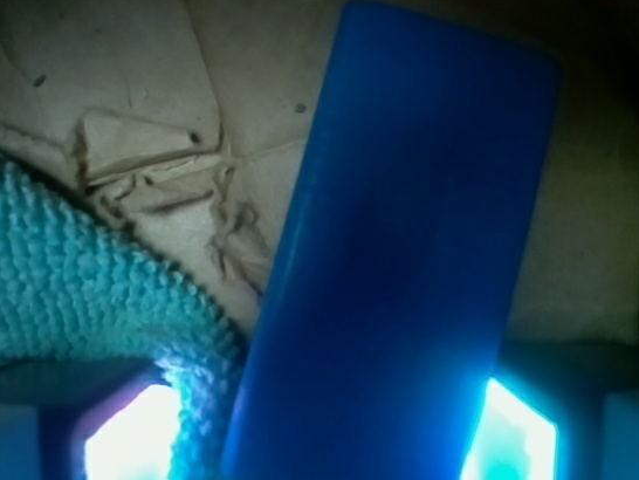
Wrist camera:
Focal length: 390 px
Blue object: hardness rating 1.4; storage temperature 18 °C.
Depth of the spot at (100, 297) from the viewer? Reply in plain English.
It's about 6.3 centimetres away.
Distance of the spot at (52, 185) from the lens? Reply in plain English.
It's about 6.1 centimetres away.
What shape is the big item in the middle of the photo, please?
It is a long rectangle with slightly rounded corners.
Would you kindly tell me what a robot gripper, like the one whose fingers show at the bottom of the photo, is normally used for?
It is normally used for grasping and holding objects.
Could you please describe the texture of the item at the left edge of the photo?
It has a bumpy, knitted-looking texture with rows of small raised stitches.
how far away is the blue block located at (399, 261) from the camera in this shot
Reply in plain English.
That's 6.1 centimetres.
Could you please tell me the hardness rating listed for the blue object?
1.4
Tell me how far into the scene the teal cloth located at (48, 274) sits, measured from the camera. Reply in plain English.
Roughly 6.1 centimetres from the viewpoint.
